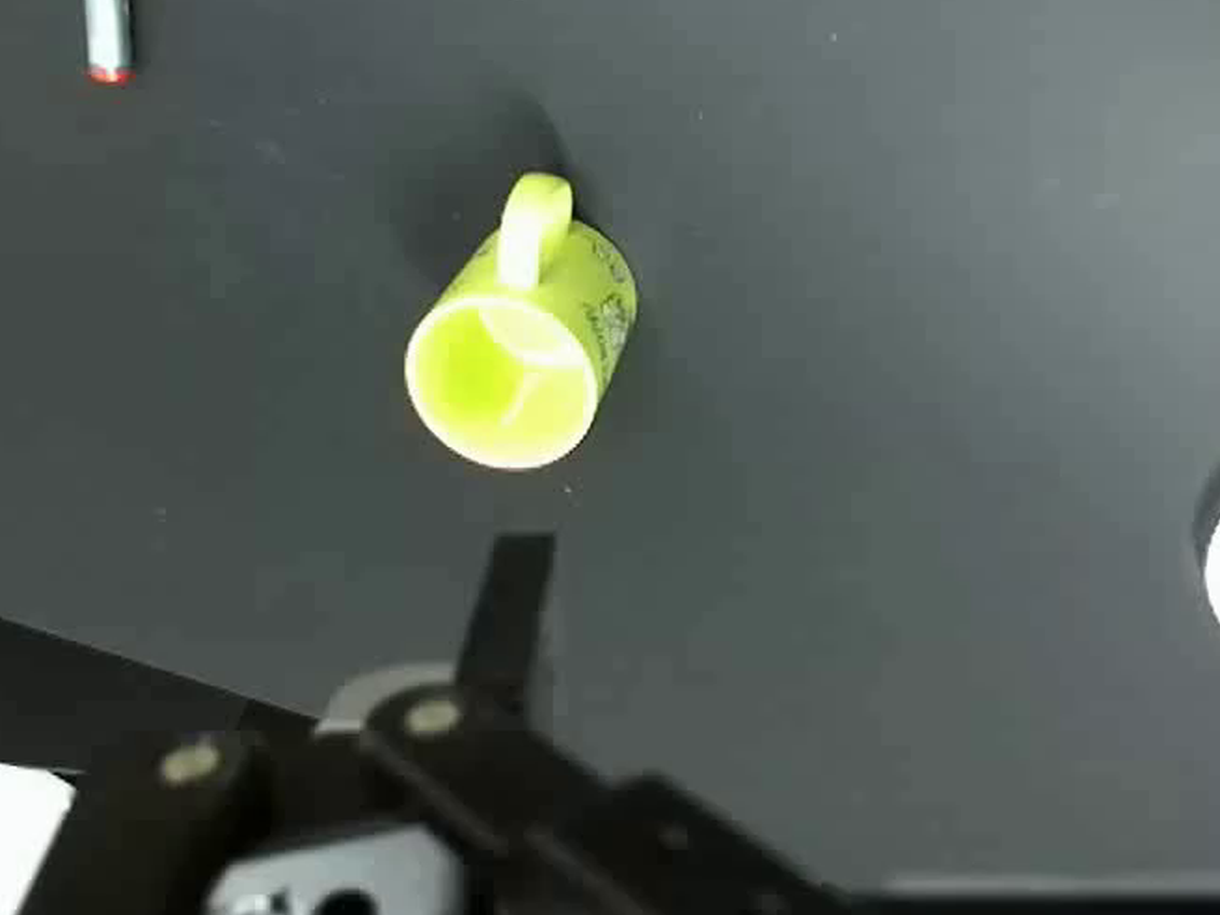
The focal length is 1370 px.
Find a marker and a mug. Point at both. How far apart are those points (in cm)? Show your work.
Marker: pixel (114, 32), depth: about 63.9 cm
Mug: pixel (544, 312), depth: about 58.5 cm
Offset in the image plane: about 24.6 cm
Depth offset = 63.9 - 58.5 = 5.4 cm
Distance = sqrt(offset in the image plane^2 + depth offset^2) = sqrt(24.6^2 + 5.4^2) = 25.2 cm
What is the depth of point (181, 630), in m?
0.858
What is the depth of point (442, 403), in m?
0.628
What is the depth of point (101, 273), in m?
0.723
